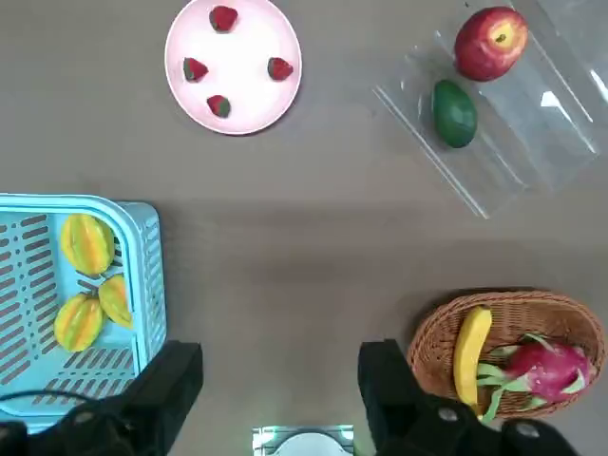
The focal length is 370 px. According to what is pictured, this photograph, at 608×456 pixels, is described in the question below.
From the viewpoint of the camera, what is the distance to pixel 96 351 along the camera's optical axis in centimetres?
62.3

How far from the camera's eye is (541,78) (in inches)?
22.66

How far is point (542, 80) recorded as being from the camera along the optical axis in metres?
0.576

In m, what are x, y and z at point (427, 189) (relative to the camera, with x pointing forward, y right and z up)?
(0.612, 0.202, 0.071)

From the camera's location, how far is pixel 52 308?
593 millimetres

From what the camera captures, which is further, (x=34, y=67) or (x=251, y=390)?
(x=251, y=390)

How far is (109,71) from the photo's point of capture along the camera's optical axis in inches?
21.47

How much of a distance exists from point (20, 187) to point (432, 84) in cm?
67.3

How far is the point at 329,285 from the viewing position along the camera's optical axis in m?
0.646

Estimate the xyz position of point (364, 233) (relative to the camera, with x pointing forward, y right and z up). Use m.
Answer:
(0.626, 0.097, -0.002)

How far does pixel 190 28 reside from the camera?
521 millimetres

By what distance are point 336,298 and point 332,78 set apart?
0.366 meters

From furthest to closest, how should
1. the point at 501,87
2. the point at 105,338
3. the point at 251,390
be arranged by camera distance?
the point at 251,390 → the point at 105,338 → the point at 501,87

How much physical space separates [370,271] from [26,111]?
1.973 ft

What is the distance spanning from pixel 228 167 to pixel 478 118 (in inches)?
16.09

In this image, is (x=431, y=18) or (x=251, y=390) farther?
(x=251, y=390)

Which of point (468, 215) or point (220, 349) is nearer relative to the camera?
point (468, 215)

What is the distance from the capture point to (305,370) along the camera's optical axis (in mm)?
686

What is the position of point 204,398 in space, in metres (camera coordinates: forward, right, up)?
(0.692, -0.194, -0.316)

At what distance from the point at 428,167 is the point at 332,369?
0.403 metres

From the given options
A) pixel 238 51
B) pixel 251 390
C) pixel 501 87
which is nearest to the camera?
pixel 238 51

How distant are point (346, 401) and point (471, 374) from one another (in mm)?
236

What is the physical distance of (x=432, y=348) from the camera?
0.664 meters
